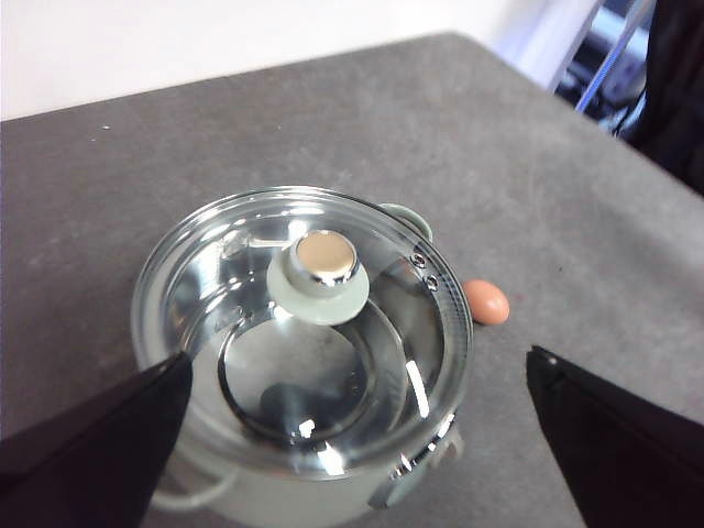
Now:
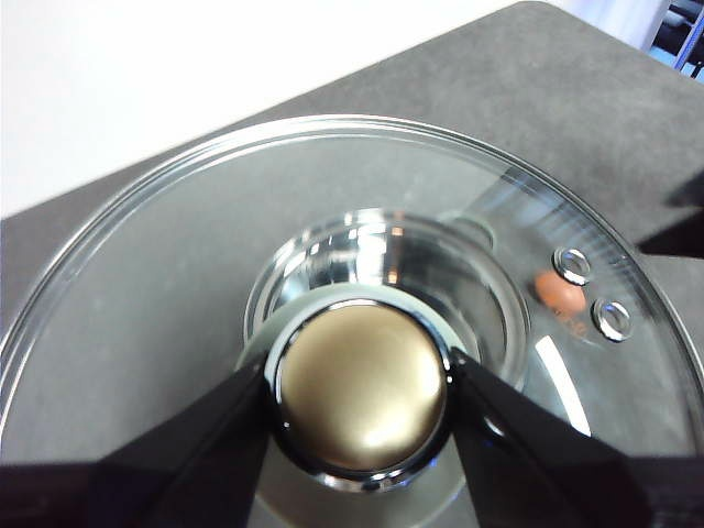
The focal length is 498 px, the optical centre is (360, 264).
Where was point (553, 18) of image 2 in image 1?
[475, 51]
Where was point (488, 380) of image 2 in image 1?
on the gripper
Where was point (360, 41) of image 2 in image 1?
[290, 33]
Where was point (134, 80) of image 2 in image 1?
[27, 18]
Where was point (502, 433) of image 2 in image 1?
on the gripper
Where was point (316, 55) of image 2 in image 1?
[242, 37]
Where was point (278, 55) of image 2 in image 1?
[201, 27]
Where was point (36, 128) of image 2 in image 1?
out of view
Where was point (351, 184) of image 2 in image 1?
[271, 173]
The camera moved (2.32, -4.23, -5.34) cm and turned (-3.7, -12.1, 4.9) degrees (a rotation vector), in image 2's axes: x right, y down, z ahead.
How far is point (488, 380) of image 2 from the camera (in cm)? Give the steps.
Match in image 1: it moves with the camera, so can't triangulate
Depth by eye ≈ 10.9 cm
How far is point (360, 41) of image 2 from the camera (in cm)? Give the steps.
Match in image 1: (290, 33)
Lens distortion: small
Corrected for the turn = (290, 33) rotated by (3.7, 12.1, -4.9) degrees = (374, -2)
Disparity in y = -2 − 41 = -43 px
Pixels from centre = -2 − 264 = -266 px
Depth = (focal length × move down − pixels from centre × move ahead) ÷ disparity = (498 × (-4.23) − (-266) × (-5.34)) ÷ (-43) = (-2106.54 − 1420.44) ÷ (-43) = -3526.98 ÷ (-43) = 82.0 cm
